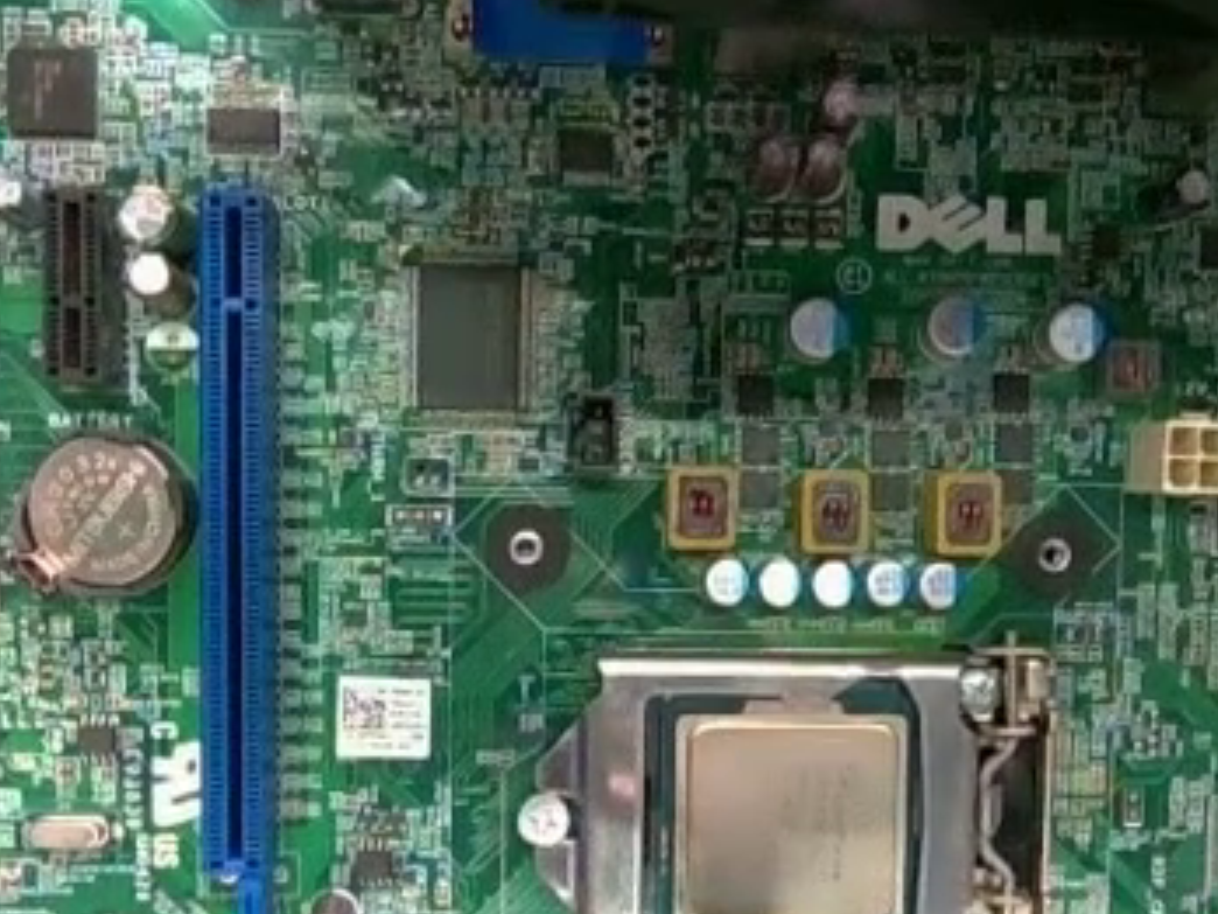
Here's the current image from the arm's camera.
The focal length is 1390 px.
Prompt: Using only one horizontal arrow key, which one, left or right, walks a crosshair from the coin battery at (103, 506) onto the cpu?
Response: right

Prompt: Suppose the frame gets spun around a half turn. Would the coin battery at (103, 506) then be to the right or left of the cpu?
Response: right

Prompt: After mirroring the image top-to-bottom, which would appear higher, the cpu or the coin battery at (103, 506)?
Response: the cpu

